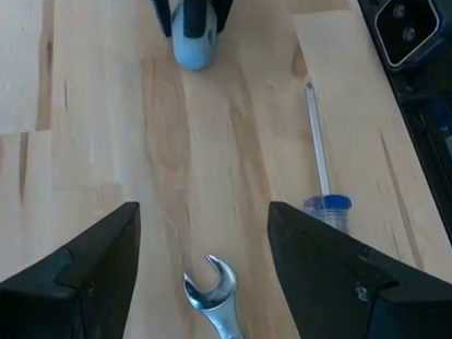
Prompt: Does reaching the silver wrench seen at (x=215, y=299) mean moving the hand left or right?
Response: Right, I think.

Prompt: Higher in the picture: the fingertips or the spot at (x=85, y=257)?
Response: In the picture, the fingertips appear higher than the spot at (x=85, y=257).

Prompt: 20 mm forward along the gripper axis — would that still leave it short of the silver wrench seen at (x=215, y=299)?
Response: Yes.

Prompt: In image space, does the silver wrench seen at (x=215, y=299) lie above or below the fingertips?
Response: In the picture, the silver wrench seen at (x=215, y=299) is below the fingertips.

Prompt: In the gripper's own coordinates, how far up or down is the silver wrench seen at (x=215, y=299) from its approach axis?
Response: Shift 83 mm down.

